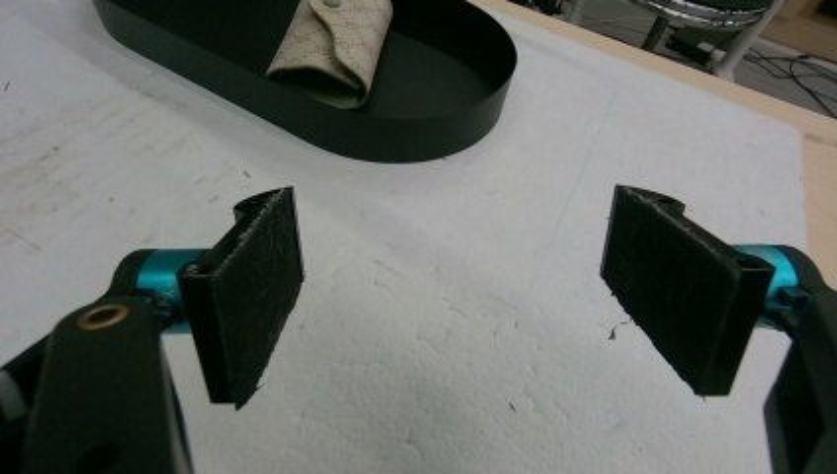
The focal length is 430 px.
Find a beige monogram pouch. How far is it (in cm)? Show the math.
Pixel: (324, 64)
Endpoints: (289, 32), (378, 58)
Apparent span = sqrt((378 - 289)^2 + (58 - 32)^2) = 93 px
True span ≈ 5.3 cm
Distance = focal length * true span / apparent span = 430 * 5.3 / 93 = 24.5 cm
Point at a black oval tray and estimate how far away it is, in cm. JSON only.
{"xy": [435, 66], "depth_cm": 29.4}
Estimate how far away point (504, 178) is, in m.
0.24
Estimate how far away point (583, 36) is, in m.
0.36
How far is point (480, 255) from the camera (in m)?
0.20
